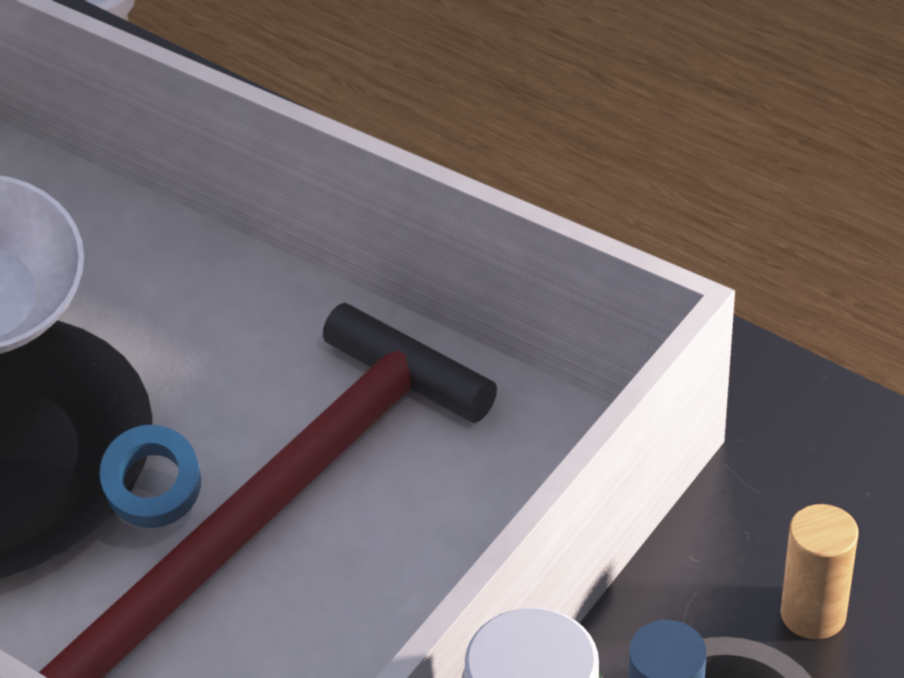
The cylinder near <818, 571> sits 3.6 ft from the camera.
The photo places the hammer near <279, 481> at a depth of 3.9 ft.
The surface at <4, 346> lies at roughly 3.8 ft from the camera.
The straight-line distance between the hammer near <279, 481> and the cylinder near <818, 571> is 1.0 ft.
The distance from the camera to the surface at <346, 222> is 4.2 ft.
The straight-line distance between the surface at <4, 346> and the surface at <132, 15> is 6.5 ft.
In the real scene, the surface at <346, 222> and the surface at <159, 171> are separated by 0.5 ft, point to point.
